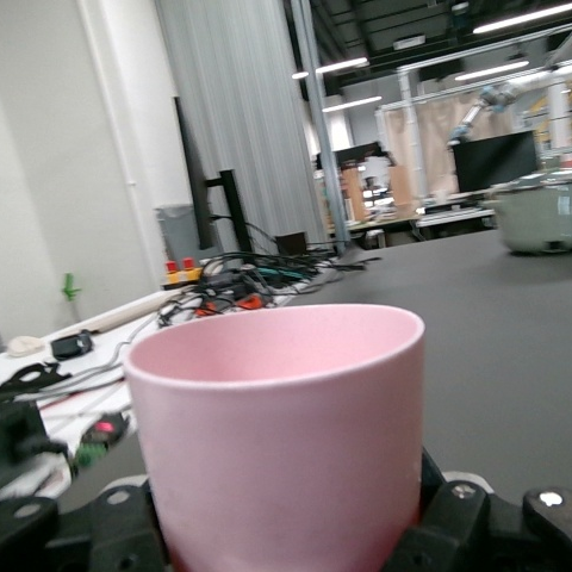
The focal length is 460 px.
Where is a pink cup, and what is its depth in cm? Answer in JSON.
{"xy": [279, 416], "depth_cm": 8.0}
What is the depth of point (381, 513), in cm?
9.3
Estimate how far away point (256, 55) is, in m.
2.660
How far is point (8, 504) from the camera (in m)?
0.104
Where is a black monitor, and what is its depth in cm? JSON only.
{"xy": [491, 161], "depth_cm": 297.3}
